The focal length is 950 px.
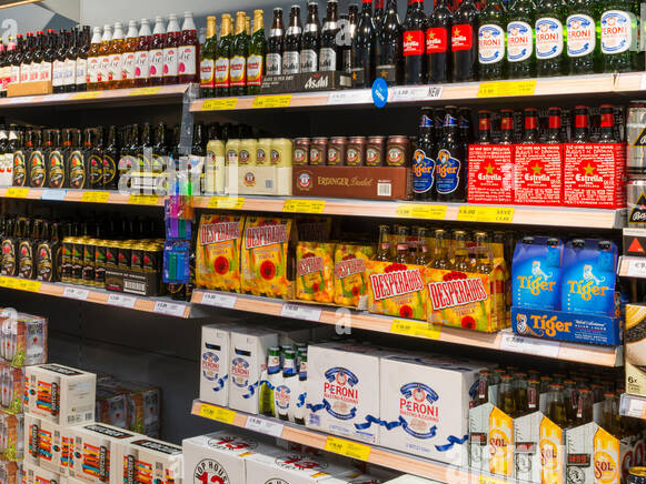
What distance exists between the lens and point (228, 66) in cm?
335

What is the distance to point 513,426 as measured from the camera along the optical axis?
2.80m

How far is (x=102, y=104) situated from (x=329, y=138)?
4.86ft

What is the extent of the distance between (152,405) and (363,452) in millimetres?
1419

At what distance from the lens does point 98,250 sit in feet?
12.5

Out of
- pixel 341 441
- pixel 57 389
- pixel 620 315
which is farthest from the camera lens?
pixel 57 389

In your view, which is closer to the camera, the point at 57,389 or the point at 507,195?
the point at 507,195

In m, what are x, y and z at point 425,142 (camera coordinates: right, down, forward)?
(0.30, -0.30, 2.94)

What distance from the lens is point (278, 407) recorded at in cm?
327

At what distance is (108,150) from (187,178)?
493 millimetres

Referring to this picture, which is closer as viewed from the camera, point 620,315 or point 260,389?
point 620,315

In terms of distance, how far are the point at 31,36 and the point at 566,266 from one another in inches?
105

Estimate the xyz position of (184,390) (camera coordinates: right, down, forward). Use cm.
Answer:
(-62, 66, 418)

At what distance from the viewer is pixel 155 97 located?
12.0 ft

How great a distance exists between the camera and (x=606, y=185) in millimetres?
2606

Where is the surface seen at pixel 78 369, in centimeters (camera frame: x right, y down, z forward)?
(-115, 60, 438)

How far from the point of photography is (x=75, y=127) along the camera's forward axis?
15.0 ft

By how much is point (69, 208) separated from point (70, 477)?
1.39m

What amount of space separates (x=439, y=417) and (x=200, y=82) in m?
1.47

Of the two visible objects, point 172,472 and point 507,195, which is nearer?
point 507,195

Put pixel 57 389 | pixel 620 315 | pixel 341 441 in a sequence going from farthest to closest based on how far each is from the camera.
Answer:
pixel 57 389 > pixel 341 441 > pixel 620 315

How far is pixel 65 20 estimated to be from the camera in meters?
4.56

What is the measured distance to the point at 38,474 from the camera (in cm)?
392
